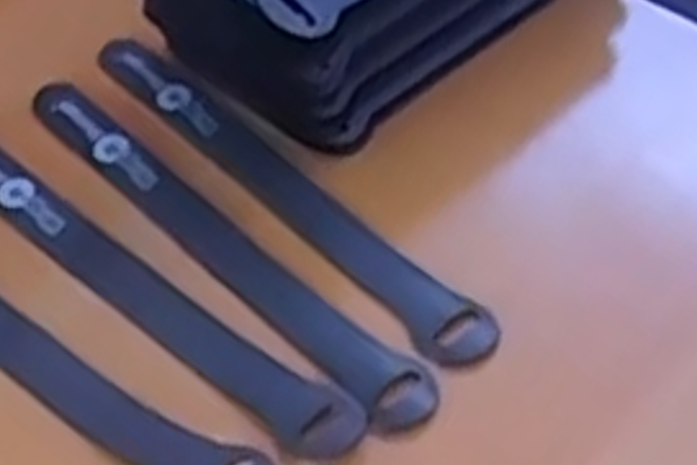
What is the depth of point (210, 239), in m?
0.50
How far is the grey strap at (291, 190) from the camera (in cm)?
52.6
